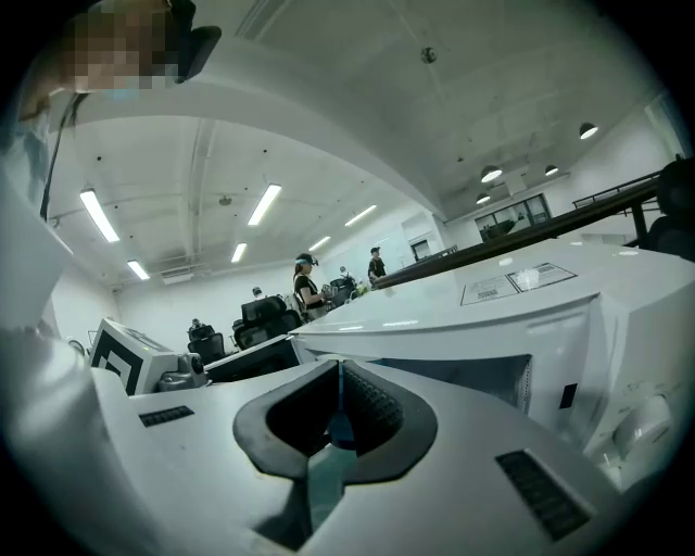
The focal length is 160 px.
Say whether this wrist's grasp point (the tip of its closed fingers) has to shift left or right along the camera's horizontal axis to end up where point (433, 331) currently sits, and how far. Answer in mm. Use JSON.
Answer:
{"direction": "right", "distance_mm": 69}

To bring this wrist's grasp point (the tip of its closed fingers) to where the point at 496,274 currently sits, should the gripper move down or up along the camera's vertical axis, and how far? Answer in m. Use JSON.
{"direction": "up", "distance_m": 0.057}

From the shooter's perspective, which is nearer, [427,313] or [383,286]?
[427,313]

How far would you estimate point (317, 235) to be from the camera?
17.972 ft

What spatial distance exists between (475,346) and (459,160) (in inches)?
193.35

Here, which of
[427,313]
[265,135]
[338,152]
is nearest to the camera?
[427,313]

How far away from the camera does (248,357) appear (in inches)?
8.25

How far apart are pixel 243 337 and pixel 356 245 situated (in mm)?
4676

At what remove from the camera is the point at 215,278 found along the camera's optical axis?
4.223m

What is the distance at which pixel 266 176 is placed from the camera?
2704 millimetres

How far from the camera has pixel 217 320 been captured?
392.6 cm

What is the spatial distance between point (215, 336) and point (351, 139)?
9.274 ft

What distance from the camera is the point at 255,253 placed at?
5.034m

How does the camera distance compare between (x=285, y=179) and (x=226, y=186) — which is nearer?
(x=226, y=186)

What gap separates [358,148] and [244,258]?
5.125 metres

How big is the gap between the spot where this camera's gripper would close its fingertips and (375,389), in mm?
40

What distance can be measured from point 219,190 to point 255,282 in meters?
3.138

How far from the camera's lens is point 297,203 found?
3.866 metres

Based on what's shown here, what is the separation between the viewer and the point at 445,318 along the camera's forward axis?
10.6cm

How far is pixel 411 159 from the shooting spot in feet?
9.402

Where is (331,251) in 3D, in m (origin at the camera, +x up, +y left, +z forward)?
(0.891, 0.512, 5.541)

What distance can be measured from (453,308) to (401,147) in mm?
3541

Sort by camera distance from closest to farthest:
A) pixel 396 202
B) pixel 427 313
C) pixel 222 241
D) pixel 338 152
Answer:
1. pixel 427 313
2. pixel 338 152
3. pixel 222 241
4. pixel 396 202

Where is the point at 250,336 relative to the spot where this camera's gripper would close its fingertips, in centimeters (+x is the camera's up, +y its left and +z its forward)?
(-32.7, 61.7, 83.6)

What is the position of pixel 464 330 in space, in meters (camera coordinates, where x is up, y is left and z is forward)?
(-0.035, -0.077, 0.092)

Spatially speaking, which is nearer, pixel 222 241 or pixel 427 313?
pixel 427 313

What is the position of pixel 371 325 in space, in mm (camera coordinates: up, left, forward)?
(-48, -25, 160)
